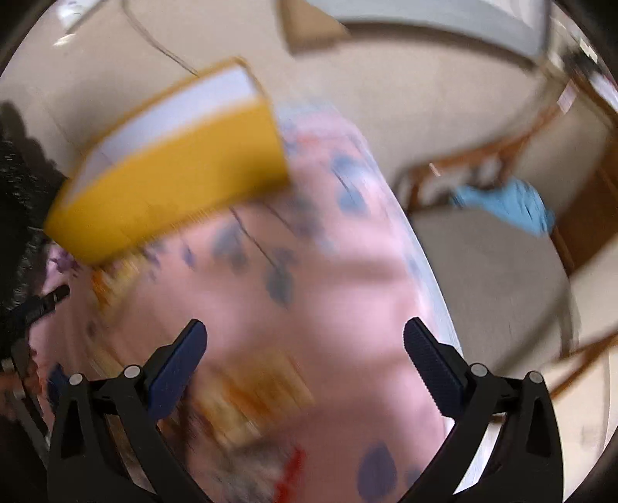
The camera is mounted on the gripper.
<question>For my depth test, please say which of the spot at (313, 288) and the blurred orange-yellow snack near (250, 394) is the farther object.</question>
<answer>spot at (313, 288)</answer>
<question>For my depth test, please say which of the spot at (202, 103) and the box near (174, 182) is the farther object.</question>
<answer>spot at (202, 103)</answer>
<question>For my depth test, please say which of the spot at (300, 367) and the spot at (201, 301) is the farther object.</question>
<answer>spot at (201, 301)</answer>
